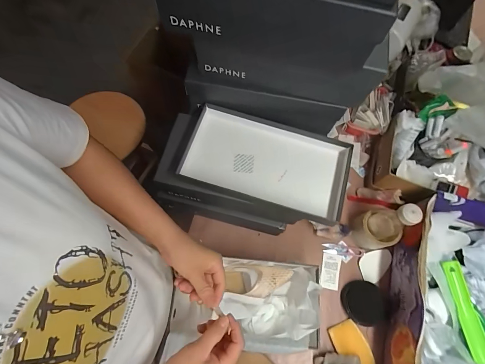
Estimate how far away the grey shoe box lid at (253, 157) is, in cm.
52.5
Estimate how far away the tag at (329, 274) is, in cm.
65.5
